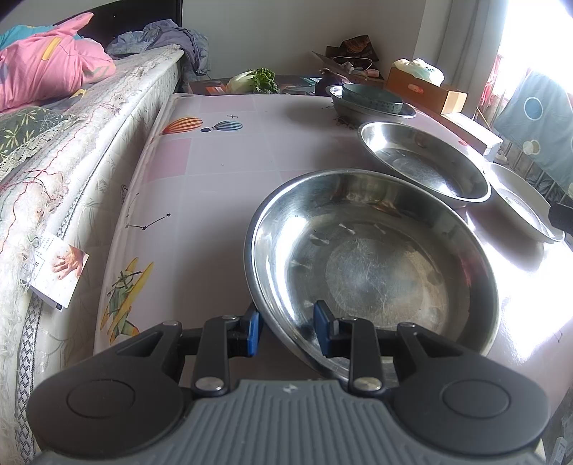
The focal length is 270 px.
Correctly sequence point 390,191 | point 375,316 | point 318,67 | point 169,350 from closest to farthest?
point 169,350
point 375,316
point 390,191
point 318,67

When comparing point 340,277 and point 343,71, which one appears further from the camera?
point 343,71

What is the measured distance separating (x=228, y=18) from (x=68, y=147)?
174.1 centimetres

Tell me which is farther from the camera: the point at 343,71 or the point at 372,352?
the point at 343,71

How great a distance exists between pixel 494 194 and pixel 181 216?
0.39 m

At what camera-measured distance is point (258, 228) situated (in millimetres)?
170

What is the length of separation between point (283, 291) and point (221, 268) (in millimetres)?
53

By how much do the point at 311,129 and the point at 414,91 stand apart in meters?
0.91

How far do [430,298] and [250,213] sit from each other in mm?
169

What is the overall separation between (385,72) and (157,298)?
6.140 ft

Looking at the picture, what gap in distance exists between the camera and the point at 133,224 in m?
0.22

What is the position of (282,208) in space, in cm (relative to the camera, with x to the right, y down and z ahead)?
(-0.5, -2.6, 19.6)

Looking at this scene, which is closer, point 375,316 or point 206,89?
point 375,316

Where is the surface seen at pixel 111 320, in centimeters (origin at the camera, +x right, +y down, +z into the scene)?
(-13.1, 5.6, 16.1)

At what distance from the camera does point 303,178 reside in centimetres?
20.8

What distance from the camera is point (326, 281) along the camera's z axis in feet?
0.60

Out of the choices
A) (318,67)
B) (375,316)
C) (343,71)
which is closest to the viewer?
(375,316)

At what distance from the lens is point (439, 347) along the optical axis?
0.252 feet

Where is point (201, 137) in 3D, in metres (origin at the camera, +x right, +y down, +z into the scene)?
(-0.121, -0.149, 0.338)

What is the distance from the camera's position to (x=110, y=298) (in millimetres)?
175

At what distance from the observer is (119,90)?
1.282 ft

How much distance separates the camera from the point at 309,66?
5.412ft

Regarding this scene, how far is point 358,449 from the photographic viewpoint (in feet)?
0.13
